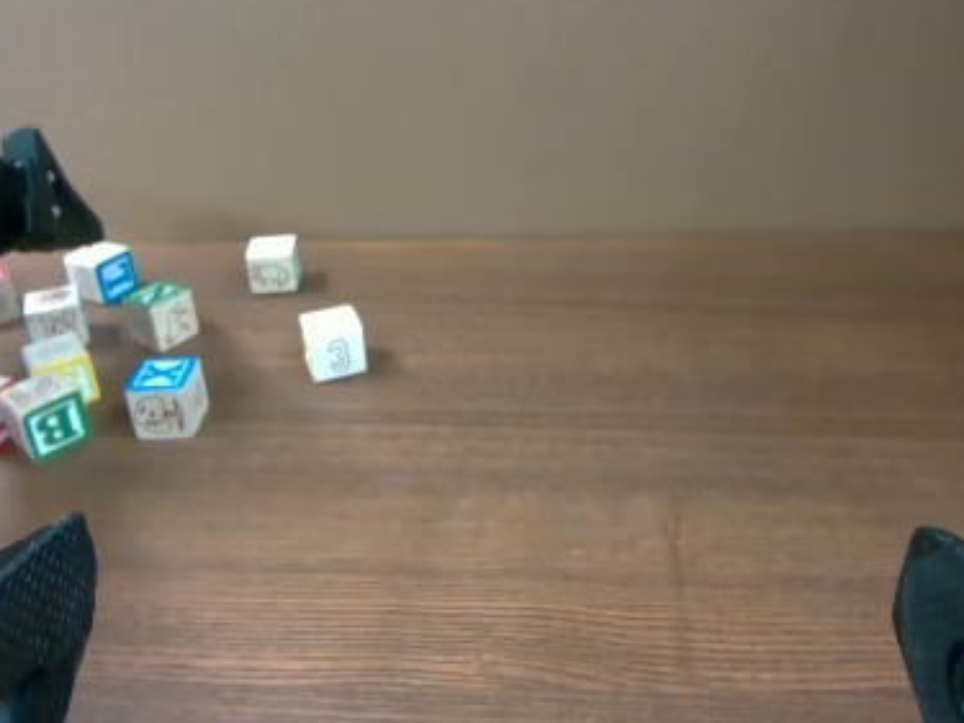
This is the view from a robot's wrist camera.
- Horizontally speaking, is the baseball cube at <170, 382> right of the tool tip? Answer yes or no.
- No.
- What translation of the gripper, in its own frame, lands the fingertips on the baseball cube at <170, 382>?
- Left: 0.163 m, then down: 0.154 m, then forward: 0.276 m.
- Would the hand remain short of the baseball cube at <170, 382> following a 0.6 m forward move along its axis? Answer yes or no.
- No.
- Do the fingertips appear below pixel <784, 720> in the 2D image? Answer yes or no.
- No.
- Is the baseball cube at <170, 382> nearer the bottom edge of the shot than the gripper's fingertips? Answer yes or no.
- No.
